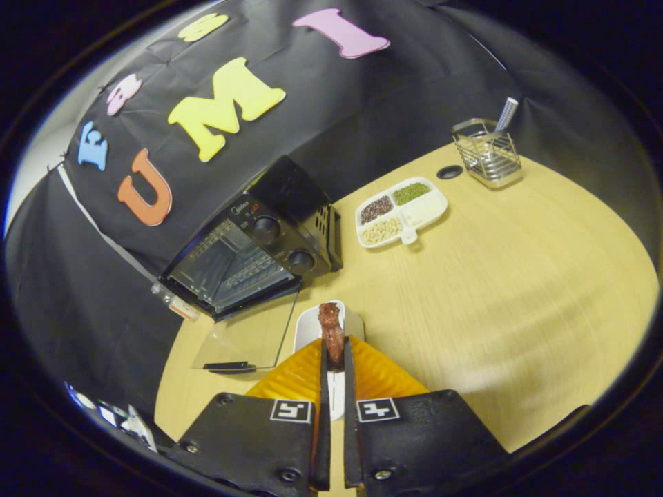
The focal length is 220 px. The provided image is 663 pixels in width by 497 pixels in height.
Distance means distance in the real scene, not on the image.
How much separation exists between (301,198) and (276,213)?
0.346 feet

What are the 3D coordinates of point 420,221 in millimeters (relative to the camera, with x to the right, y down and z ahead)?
(129, -45, 301)

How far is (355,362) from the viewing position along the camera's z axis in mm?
103

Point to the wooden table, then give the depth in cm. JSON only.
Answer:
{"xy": [510, 297], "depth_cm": 15.5}

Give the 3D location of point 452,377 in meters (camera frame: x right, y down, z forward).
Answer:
(0.104, 0.128, 0.138)

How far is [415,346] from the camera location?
0.187 m

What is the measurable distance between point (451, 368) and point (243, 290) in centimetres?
37.4

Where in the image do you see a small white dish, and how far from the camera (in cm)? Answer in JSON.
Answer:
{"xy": [309, 328], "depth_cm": 24.5}

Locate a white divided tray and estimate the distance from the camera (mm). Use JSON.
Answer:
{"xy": [401, 210], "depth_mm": 348}

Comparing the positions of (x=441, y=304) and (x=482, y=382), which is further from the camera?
(x=441, y=304)

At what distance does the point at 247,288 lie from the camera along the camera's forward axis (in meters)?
0.391

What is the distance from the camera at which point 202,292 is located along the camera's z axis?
0.426 meters

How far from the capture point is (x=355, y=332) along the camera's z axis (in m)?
0.213

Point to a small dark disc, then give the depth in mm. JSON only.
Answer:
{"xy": [449, 172], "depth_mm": 363}

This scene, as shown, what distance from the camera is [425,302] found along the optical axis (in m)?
0.220

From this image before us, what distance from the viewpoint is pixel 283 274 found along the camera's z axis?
37.1 centimetres

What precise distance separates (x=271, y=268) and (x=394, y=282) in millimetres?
257

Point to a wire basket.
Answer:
[488, 155]

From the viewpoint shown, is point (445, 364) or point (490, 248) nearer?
point (445, 364)

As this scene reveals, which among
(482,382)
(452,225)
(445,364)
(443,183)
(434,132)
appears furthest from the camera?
(434,132)

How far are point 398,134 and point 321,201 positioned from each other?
0.333m

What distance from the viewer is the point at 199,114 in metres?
0.478

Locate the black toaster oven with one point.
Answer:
(255,252)
